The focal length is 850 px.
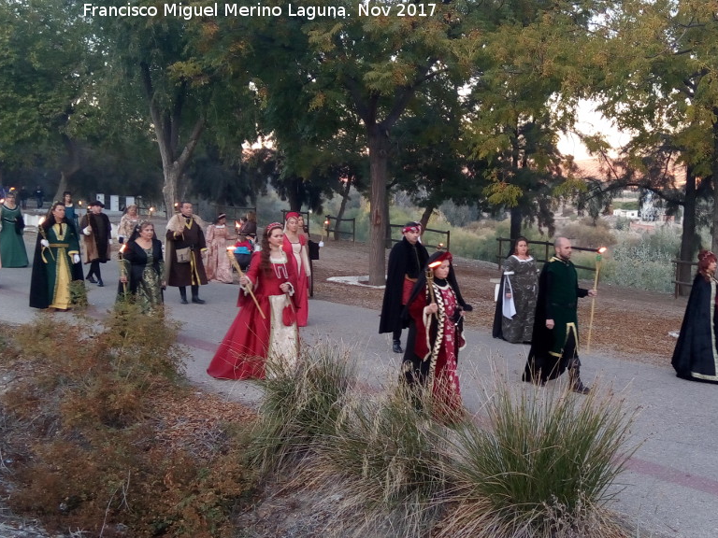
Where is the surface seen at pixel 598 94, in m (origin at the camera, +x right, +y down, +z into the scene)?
(3.84, -2.79, 13.40)

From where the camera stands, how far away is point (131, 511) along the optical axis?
6353 millimetres

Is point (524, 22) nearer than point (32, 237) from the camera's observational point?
Yes

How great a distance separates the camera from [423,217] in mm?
28391

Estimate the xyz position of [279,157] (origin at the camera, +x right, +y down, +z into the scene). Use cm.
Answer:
(-326, -457, 3477)

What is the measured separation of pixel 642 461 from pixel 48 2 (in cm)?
3180

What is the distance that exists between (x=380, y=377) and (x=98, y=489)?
2.35m

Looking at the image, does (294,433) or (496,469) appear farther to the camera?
(294,433)

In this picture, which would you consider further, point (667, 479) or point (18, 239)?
point (18, 239)

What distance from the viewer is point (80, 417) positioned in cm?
753

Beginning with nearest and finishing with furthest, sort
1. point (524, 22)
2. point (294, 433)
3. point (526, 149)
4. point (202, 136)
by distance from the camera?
point (294, 433), point (524, 22), point (526, 149), point (202, 136)

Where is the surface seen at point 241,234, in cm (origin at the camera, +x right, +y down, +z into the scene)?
(-223, -65, 1617)

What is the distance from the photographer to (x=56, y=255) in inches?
524

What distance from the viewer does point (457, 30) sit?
1503cm

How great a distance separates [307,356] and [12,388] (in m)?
3.63

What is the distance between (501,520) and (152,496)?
280cm

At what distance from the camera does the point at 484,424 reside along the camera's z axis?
5465 mm

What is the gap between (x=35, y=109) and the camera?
31405 mm

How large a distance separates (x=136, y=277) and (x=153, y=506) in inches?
232

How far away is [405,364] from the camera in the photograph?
6.92 m

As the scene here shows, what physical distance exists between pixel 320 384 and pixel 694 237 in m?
17.5

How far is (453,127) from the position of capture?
19.1 meters

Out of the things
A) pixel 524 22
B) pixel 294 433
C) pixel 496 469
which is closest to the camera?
pixel 496 469
